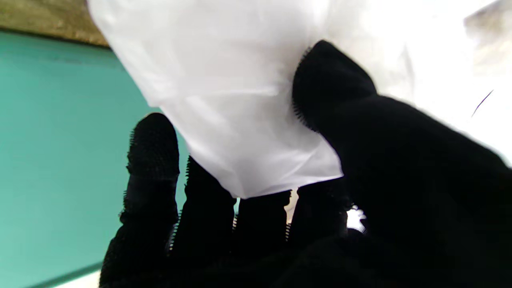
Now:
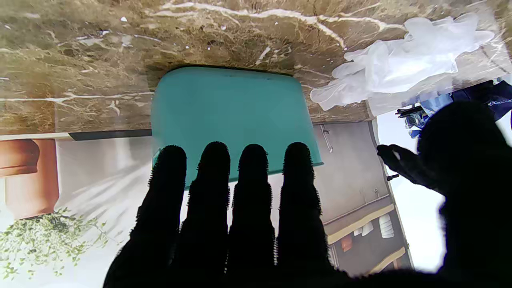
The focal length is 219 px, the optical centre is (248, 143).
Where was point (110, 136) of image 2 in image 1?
out of view
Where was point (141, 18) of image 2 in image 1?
out of view
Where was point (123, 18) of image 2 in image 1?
out of view
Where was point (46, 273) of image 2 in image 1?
out of view
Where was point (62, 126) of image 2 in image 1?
out of view
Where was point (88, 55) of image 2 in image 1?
out of view
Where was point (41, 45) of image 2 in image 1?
out of view
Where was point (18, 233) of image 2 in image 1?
out of view
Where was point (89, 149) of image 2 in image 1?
out of view
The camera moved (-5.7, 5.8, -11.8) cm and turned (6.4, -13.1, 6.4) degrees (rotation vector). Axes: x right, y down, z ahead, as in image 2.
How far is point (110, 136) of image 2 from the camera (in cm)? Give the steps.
Match in image 1: out of view, so can't triangulate
Estimated depth ≈ 51.6 cm
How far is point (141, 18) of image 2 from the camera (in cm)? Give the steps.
Match in image 1: out of view, so can't triangulate
Estimated depth ≈ 18.2 cm
